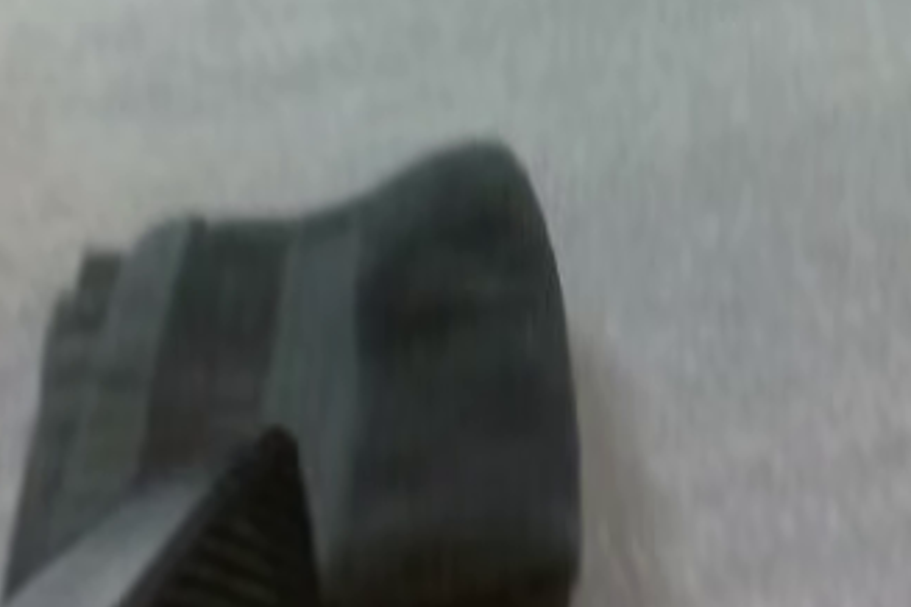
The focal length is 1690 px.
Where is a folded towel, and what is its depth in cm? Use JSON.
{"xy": [324, 432], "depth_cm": 44.5}
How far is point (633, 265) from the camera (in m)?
0.522
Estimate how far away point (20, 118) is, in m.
0.602
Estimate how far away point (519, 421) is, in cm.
43.5
